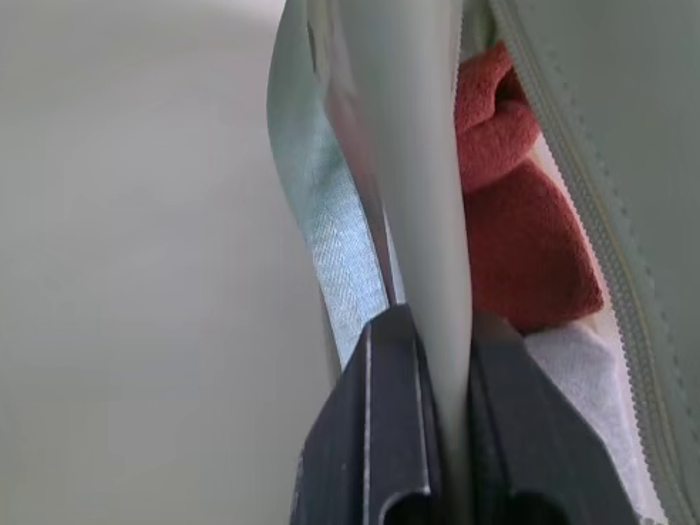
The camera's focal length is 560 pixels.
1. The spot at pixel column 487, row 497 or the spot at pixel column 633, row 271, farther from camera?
The spot at pixel column 633, row 271.
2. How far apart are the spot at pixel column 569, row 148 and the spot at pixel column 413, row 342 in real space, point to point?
47 millimetres.
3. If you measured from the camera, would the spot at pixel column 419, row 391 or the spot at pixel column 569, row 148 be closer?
The spot at pixel column 419, row 391.
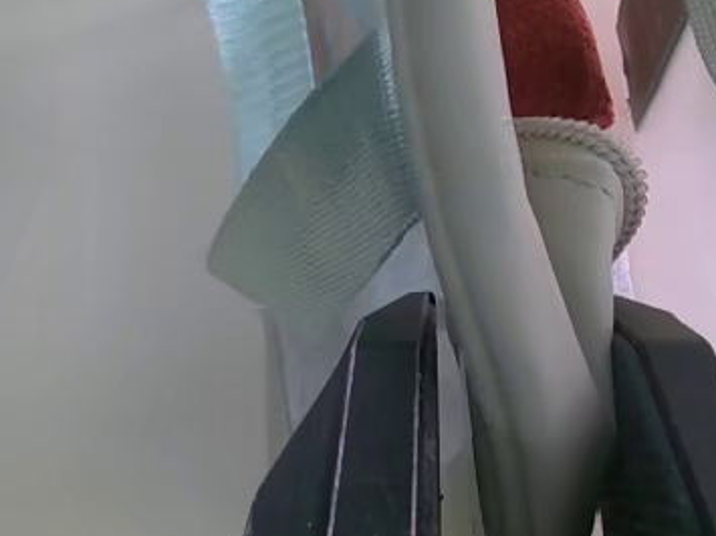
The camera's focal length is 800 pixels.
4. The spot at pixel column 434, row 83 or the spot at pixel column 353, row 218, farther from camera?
The spot at pixel column 353, row 218.
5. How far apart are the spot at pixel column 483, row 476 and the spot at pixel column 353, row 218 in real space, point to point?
57 millimetres.
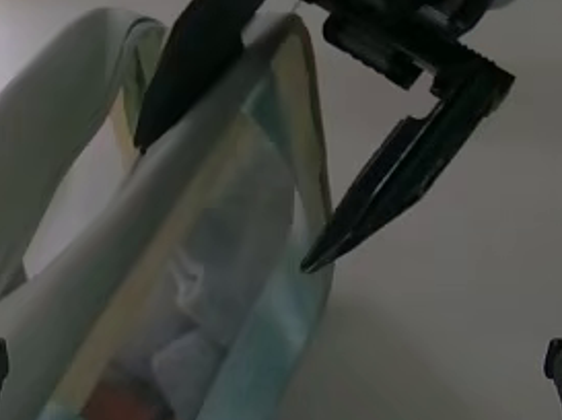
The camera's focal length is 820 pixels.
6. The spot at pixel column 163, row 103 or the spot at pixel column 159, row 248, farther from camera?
The spot at pixel column 163, row 103.
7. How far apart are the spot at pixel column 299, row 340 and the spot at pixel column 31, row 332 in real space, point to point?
149 millimetres.
